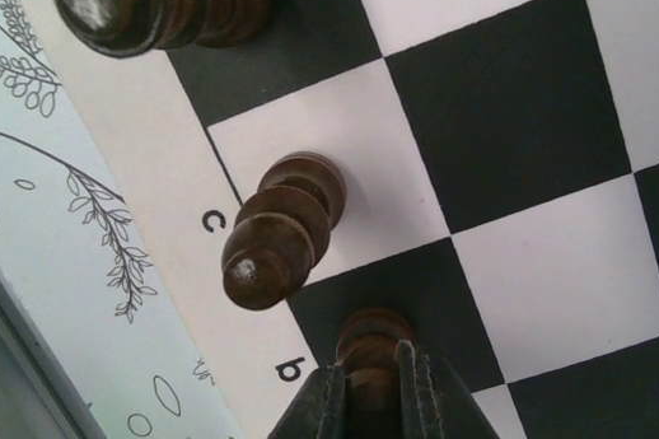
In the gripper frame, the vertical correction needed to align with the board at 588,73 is 5.0 centimetres up.
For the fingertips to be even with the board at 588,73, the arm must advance 2.9 centimetres.
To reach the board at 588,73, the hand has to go right.
